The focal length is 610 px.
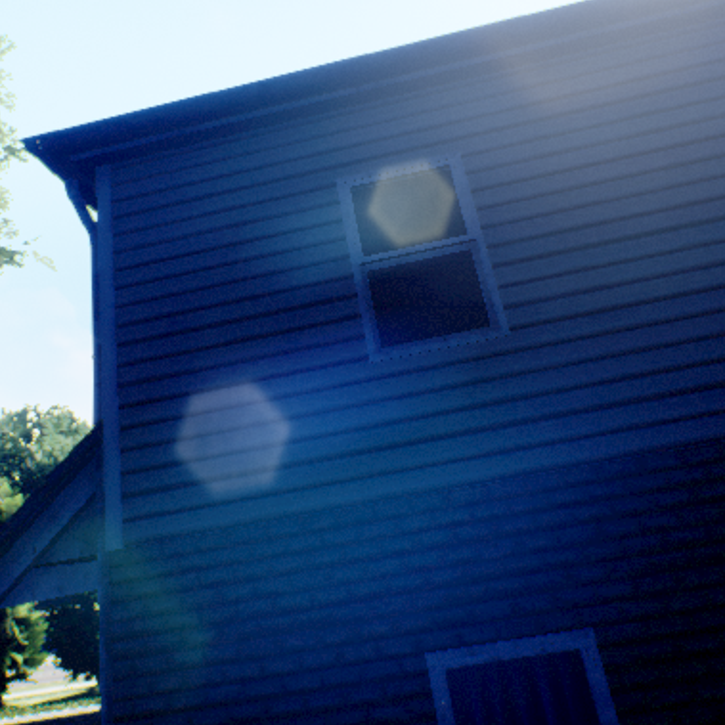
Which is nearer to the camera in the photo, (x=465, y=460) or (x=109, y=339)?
(x=465, y=460)

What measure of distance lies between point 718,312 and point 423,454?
7.46 ft

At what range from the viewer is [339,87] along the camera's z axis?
483 cm

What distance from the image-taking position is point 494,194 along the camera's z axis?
477cm

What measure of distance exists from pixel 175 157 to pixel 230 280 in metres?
1.34

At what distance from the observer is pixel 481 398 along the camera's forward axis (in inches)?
173

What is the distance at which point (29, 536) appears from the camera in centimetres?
463

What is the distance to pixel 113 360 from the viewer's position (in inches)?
188

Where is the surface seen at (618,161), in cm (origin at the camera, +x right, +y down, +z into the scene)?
(198, -157, 472)

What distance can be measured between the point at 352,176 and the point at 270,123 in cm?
92

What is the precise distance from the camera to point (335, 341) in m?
4.63

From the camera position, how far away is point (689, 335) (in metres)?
4.35

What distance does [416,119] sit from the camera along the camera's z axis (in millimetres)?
5014

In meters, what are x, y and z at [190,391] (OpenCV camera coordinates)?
(-1.32, 0.21, 4.66)

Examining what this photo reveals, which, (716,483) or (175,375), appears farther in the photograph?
(175,375)

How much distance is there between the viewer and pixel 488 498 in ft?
13.9

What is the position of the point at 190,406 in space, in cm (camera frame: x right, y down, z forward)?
(-131, 32, 463)

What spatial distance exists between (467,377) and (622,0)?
3.16 metres

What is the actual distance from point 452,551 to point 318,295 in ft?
6.76

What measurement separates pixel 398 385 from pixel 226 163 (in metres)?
2.46

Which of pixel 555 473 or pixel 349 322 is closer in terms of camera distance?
pixel 555 473
